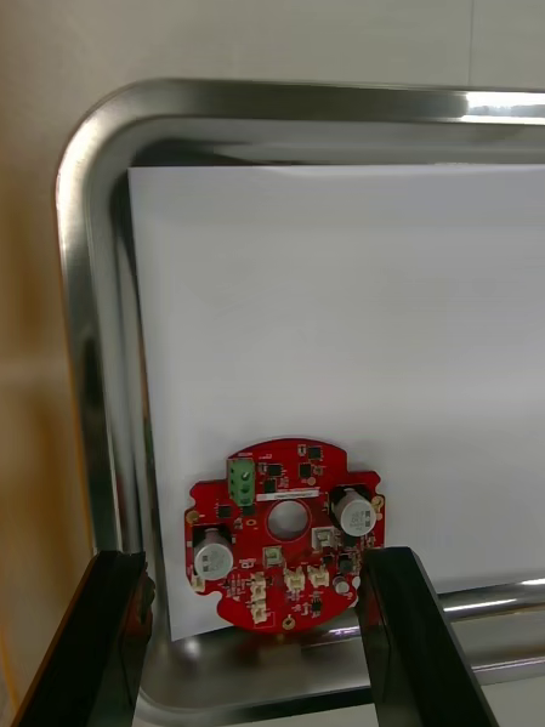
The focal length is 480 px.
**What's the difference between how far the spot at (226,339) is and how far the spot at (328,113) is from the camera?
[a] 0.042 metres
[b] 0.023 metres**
[a] 0.042 metres

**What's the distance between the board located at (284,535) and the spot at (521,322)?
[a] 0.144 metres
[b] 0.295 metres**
[a] 0.144 metres

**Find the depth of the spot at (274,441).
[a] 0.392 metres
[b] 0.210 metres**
[b] 0.210 metres

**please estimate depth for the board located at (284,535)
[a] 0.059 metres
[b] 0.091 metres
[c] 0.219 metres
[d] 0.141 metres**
[c] 0.219 metres

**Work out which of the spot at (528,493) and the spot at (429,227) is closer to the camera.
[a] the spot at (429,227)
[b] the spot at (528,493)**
[a] the spot at (429,227)

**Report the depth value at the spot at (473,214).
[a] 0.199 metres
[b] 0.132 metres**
[a] 0.199 metres

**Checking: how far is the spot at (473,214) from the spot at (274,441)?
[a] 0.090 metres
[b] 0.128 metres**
[b] 0.128 metres

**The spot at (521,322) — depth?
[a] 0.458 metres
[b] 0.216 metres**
[b] 0.216 metres

